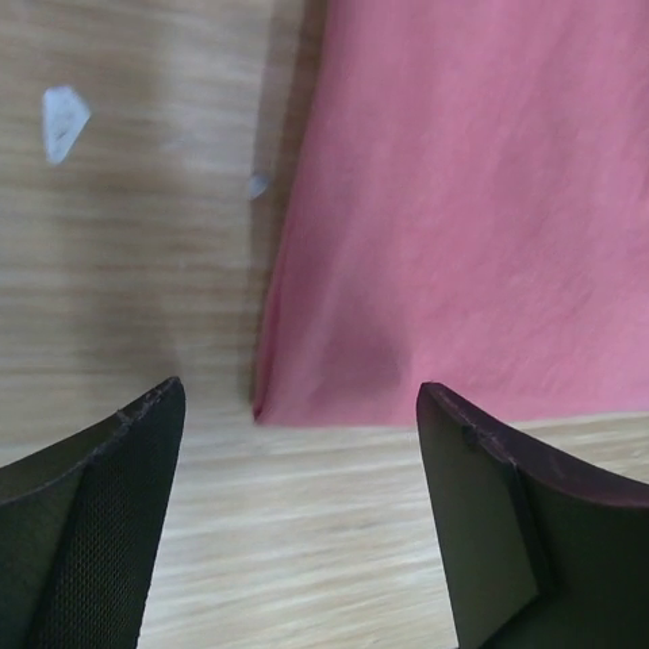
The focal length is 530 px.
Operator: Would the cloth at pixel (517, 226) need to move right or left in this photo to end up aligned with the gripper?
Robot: left
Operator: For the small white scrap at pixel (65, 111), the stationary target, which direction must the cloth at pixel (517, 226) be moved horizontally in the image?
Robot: left
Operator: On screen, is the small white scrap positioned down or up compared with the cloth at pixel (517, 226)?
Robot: up
